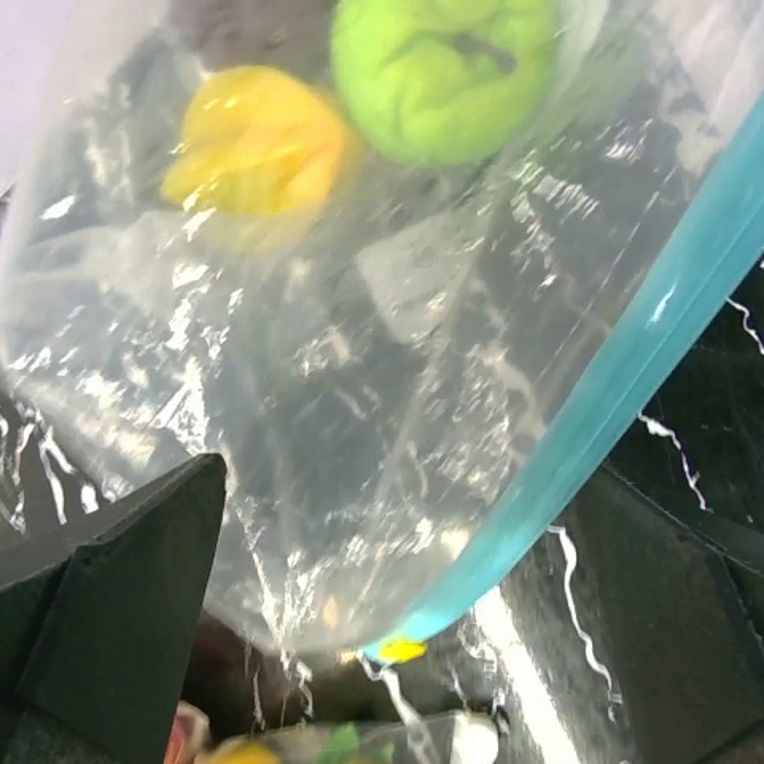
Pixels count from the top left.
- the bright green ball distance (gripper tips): 0.152 metres
